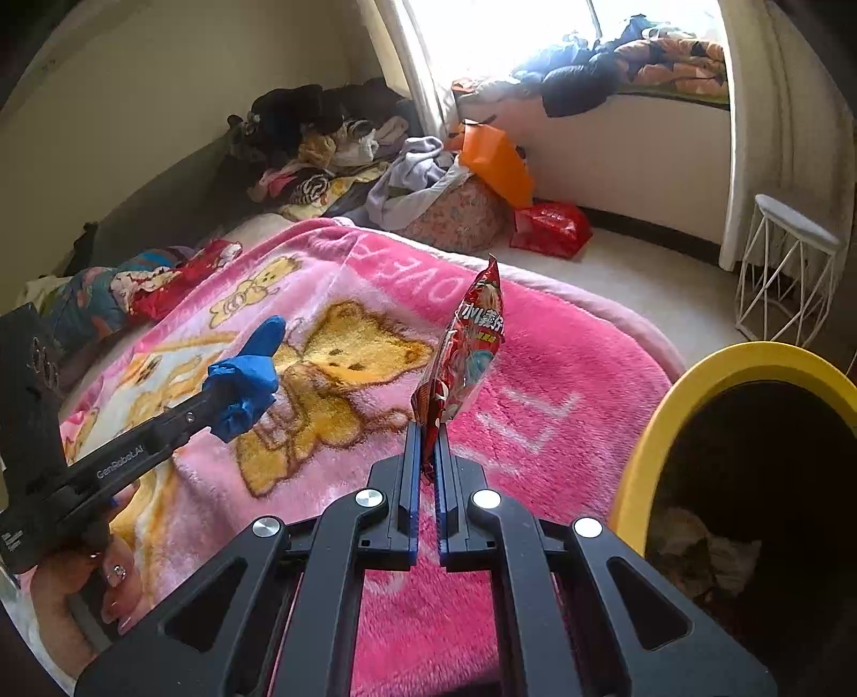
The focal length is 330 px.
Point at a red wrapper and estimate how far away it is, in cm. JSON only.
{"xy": [471, 342], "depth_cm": 13.1}
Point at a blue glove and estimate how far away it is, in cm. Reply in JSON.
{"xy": [251, 371], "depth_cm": 17.6}
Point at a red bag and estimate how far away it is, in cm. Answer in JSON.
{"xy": [551, 228], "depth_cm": 120.7}
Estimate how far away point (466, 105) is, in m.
1.36
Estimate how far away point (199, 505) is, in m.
0.20
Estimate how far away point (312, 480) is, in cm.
20.8
